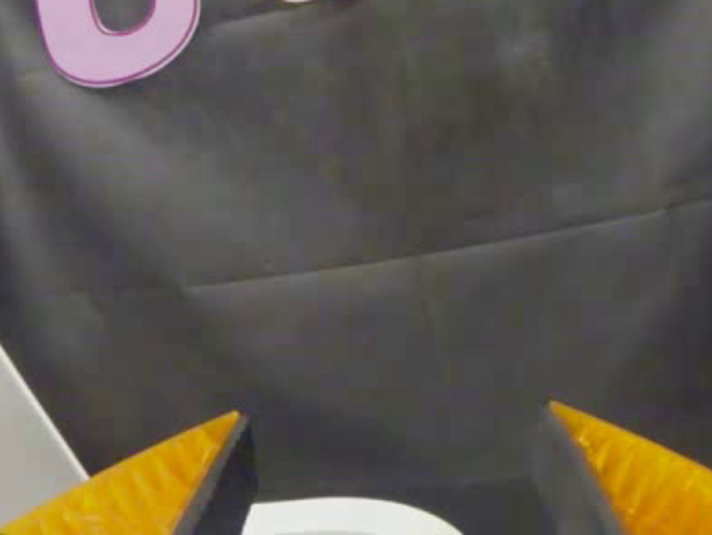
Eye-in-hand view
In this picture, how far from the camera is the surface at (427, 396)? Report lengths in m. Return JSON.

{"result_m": 0.866}

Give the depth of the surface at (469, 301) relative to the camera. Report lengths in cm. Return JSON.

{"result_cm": 82.5}

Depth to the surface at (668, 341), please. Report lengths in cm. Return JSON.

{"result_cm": 82.3}

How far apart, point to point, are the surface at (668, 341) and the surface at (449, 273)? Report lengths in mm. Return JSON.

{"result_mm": 368}

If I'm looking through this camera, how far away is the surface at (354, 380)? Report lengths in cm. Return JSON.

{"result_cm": 86.6}

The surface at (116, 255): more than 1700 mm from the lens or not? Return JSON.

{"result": false}

